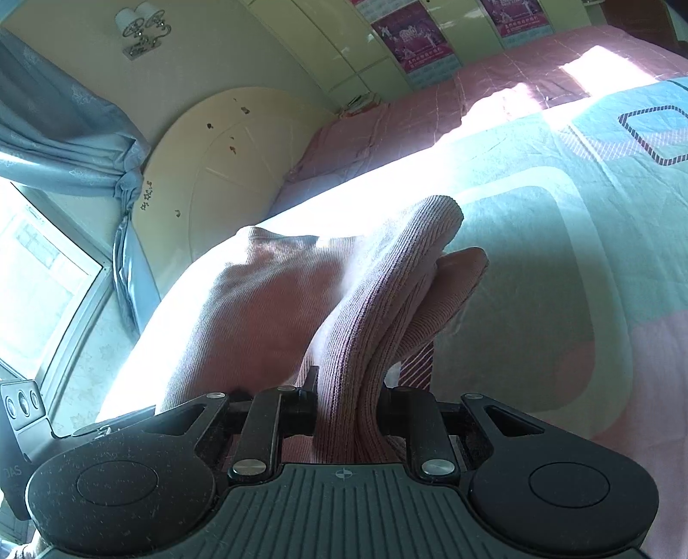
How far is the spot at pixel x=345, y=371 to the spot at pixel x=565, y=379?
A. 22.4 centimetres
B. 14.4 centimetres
B

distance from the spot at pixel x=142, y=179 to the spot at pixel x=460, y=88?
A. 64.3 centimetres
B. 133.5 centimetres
B

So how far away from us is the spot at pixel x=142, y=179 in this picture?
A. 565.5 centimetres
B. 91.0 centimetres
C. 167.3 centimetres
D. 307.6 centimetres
B

